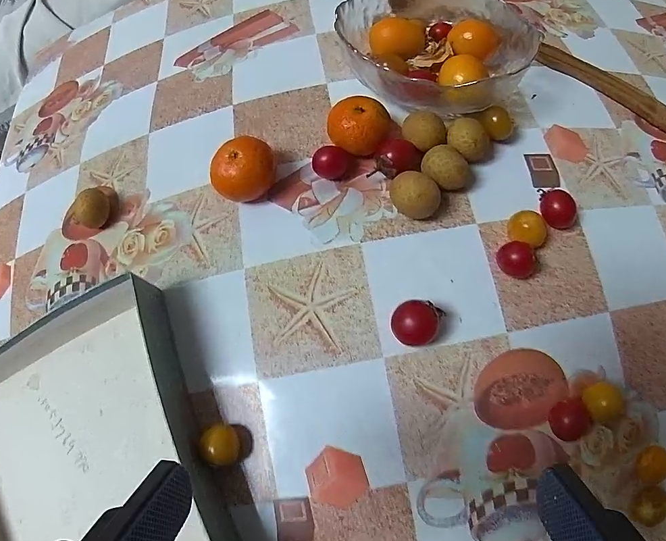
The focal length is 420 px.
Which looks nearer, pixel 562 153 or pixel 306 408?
pixel 306 408

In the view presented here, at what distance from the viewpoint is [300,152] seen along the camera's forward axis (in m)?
0.254

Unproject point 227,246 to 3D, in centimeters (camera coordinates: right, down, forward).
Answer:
(-6.1, -1.5, 23.8)

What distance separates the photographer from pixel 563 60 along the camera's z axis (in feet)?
0.834

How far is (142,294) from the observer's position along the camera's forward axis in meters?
0.202

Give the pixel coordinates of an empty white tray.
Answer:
(88, 492)

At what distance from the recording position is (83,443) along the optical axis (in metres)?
0.205

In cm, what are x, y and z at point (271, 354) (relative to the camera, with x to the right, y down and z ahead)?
(-3.3, 4.3, 21.4)

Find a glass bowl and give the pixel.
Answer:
(436, 42)

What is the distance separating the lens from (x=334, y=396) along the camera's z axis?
0.202 m

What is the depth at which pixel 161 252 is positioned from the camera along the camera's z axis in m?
0.244

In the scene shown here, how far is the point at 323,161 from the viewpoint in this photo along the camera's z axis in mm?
232

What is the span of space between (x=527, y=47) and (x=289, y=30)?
183mm

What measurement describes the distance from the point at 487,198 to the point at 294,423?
0.541 ft

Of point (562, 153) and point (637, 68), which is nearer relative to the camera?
point (562, 153)

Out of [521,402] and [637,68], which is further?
[637,68]

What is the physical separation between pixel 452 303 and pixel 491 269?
0.030m

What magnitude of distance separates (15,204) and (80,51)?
0.183 metres

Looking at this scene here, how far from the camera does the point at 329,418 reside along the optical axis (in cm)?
19.8
